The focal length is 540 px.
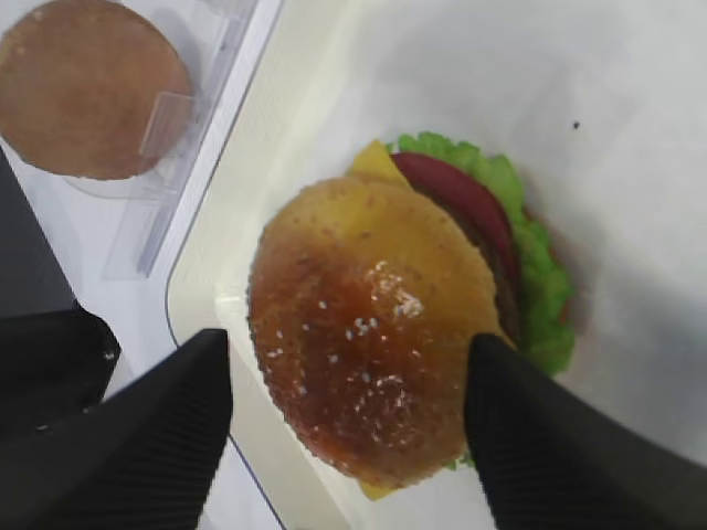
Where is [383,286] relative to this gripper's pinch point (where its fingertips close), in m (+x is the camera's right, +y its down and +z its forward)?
(0.007, -0.016, 0.007)

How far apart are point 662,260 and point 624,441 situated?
9.9 cm

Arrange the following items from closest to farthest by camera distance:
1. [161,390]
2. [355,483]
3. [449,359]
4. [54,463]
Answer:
1. [54,463]
2. [161,390]
3. [449,359]
4. [355,483]

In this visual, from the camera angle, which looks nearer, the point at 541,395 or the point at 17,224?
the point at 541,395

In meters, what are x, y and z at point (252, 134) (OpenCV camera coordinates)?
(-0.049, -0.054, 0.255)

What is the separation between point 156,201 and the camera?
0.329 m

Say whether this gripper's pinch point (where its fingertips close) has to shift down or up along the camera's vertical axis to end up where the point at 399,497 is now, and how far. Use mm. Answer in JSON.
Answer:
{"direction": "down", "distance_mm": 79}

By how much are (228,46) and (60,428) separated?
0.252 m

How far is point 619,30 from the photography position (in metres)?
0.162

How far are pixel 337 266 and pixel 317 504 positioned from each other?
0.164 meters

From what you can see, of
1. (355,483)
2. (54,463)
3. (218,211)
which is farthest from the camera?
(218,211)

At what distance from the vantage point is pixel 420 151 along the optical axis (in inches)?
7.01

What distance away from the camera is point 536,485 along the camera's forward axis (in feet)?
0.273

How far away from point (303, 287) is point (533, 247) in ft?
0.225

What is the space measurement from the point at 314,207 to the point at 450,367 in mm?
55

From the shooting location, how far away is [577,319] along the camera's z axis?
175 mm

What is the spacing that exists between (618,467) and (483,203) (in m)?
0.101

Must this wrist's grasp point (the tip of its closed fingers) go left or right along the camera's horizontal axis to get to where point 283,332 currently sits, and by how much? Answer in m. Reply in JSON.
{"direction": "left", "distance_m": 0.019}

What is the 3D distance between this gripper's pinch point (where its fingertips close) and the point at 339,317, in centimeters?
1.5

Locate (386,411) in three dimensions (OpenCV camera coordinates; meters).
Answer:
(0.007, 0.040, 0.133)

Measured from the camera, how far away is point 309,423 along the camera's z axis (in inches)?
5.69

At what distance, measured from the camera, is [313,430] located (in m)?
0.145

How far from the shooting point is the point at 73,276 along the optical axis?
1.449 feet

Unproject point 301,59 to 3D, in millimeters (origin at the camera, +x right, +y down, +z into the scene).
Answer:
(-25, -84, 240)

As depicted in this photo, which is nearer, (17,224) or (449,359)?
(449,359)

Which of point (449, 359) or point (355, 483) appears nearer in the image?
point (449, 359)

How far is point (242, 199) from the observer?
10.86 inches
